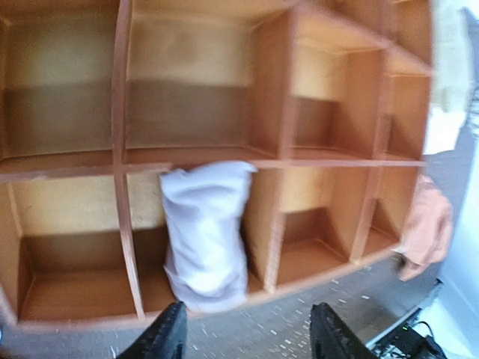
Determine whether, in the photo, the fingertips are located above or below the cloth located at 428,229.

Below

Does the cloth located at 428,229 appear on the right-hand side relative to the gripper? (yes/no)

Yes

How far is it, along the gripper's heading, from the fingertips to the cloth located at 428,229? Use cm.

18.5

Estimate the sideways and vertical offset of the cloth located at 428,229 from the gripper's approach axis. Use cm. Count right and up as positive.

(26.0, -9.5)

